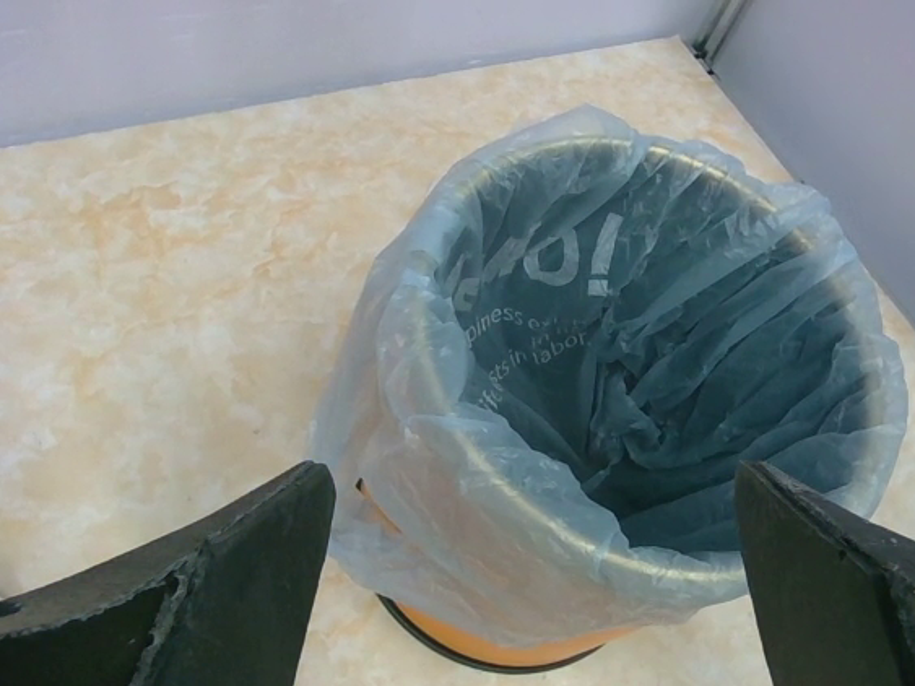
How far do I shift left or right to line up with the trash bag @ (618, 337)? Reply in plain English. The side offset from the fingertips to the trash bag @ (618, 337) works out to 55 mm right.
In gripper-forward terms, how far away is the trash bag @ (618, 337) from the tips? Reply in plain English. The approach-axis offset between the TCP and the trash bag @ (618, 337) is 234 mm.
